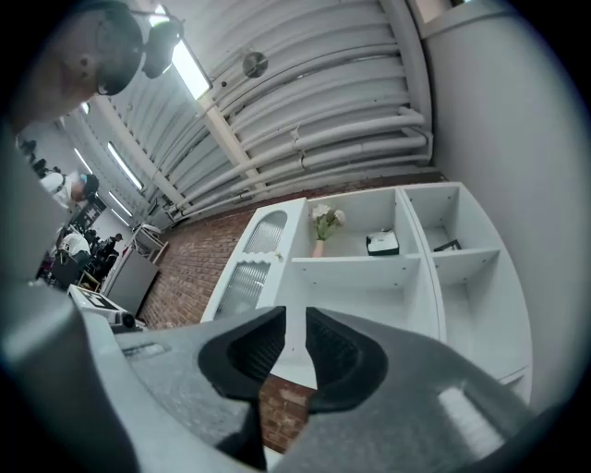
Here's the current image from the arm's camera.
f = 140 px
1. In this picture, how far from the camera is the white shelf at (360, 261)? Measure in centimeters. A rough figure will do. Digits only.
38
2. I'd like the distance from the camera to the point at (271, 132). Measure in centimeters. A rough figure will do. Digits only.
134
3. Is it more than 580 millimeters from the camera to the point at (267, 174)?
Yes.
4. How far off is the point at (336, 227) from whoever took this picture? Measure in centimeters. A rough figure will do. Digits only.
63
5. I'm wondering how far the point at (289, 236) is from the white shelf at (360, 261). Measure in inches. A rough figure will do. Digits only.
11
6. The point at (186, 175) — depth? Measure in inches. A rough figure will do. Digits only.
85
